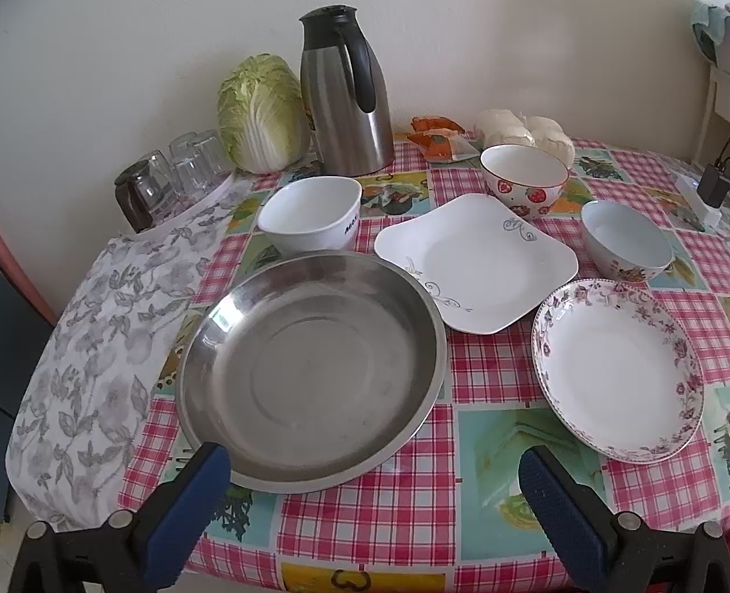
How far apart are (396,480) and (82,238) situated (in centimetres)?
117.4

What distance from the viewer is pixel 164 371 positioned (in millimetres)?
319

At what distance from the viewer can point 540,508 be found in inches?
3.09

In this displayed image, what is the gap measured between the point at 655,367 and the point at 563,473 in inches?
10.21

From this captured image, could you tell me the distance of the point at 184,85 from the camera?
0.558 meters

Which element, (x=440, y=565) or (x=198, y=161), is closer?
(x=440, y=565)

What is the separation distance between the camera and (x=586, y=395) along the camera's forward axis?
0.230 meters

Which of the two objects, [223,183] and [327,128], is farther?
[223,183]

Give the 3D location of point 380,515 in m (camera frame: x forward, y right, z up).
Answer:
(0.199, 0.010, -0.145)

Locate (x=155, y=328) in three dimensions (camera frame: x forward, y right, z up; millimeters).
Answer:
(367, -256, -31)

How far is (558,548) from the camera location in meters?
0.063

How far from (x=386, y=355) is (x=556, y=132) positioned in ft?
1.392

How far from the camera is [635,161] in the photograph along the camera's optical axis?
0.486 meters

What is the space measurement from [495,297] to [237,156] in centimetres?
46.4

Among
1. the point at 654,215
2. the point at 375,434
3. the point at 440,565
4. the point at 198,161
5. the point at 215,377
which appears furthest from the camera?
the point at 198,161

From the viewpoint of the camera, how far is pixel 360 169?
1.683ft

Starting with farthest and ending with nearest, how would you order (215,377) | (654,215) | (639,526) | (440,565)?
(654,215) > (215,377) > (440,565) > (639,526)

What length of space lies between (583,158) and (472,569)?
0.638m

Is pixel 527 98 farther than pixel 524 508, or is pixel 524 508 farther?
pixel 527 98

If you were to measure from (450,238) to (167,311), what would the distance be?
348mm

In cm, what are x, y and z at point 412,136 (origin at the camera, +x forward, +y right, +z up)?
(52.7, 7.7, 26.7)

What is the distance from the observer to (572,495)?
66mm

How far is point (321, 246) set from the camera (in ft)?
1.137
